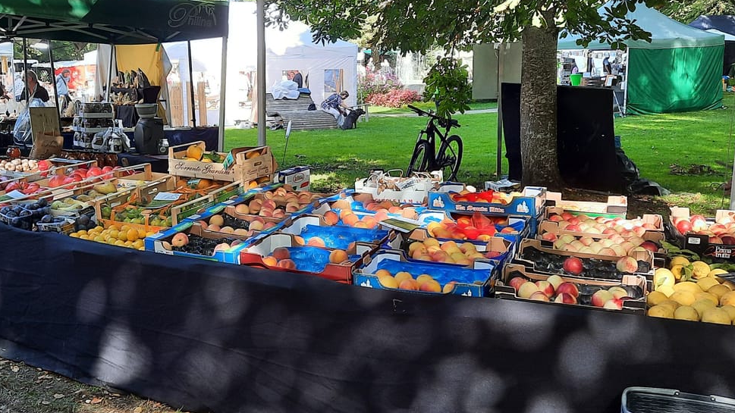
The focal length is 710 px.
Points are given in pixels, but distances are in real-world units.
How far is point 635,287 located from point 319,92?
797 inches

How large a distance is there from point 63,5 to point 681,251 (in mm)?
5826

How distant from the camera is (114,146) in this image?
8.93 m

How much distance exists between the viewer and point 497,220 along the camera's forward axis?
173 inches

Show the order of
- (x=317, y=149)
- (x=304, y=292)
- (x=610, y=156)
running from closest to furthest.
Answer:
(x=304, y=292) → (x=610, y=156) → (x=317, y=149)

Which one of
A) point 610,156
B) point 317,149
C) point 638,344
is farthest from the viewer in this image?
point 317,149

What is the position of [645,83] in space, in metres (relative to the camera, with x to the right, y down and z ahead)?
(8.11, -3.59, 20.88)

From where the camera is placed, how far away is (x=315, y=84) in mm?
22597

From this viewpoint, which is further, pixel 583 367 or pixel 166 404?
pixel 166 404

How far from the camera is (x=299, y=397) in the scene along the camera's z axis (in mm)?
3225

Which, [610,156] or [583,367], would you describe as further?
[610,156]

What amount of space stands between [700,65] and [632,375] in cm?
2126

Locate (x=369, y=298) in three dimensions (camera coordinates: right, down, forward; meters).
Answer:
(0.01, 0.38, 2.96)

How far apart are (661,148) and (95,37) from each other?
10077mm

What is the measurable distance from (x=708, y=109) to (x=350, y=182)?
16408 mm

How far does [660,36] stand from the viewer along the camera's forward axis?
19.7 meters

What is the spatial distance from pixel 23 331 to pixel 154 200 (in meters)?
1.32

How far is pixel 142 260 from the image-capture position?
3.51 m

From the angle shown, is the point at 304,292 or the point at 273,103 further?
the point at 273,103

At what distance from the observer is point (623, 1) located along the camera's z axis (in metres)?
6.90

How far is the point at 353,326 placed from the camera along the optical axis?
2997mm

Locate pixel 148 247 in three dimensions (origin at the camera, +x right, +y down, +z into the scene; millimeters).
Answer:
(-1208, 226, 3880)

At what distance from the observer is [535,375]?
2720 mm
